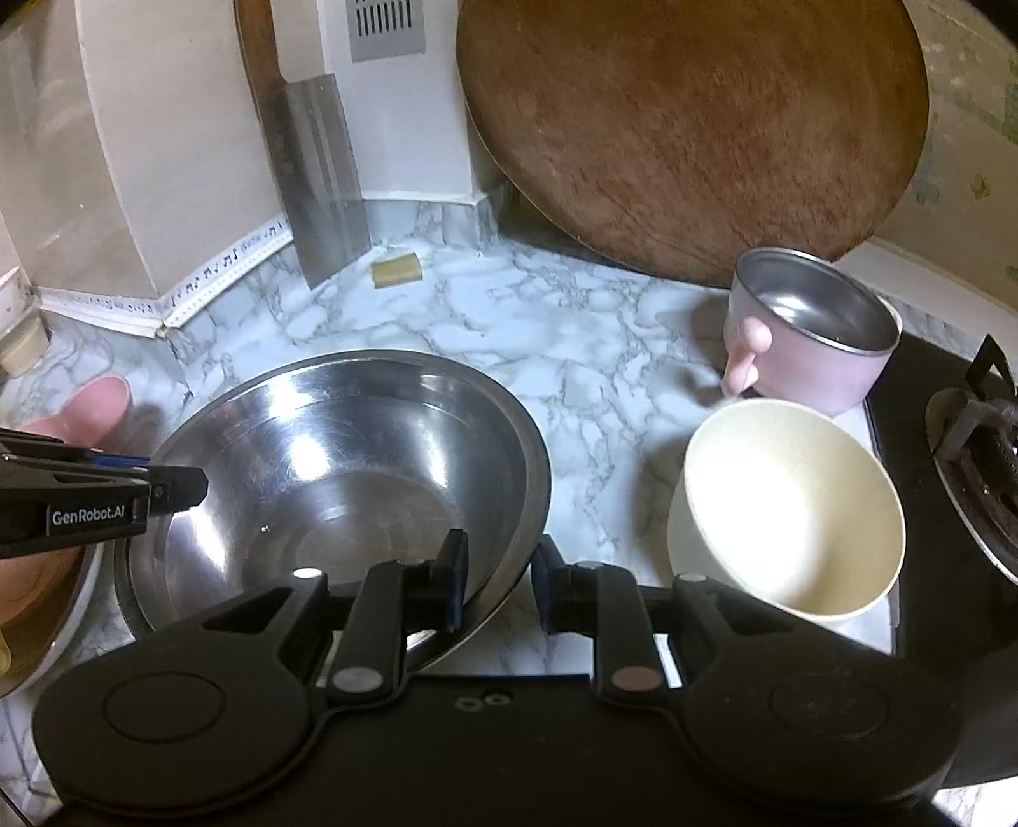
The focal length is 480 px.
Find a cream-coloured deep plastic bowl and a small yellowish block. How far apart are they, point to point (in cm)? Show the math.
Cream-coloured deep plastic bowl: pixel (789, 509), depth ~ 22.9 cm
Small yellowish block: pixel (398, 271), depth ~ 40.8 cm
Offset in the image plane ~ 31.8 cm
Depth offset = 40.8 - 22.9 = 17.9 cm
Distance = sqrt(offset in the image plane**2 + depth offset**2) = sqrt(31.8**2 + 17.9**2) = 36.5 cm
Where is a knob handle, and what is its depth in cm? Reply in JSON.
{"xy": [754, 336], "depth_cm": 21.8}
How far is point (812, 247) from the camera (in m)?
0.326
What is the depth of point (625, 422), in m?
0.284
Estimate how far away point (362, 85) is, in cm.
35.1
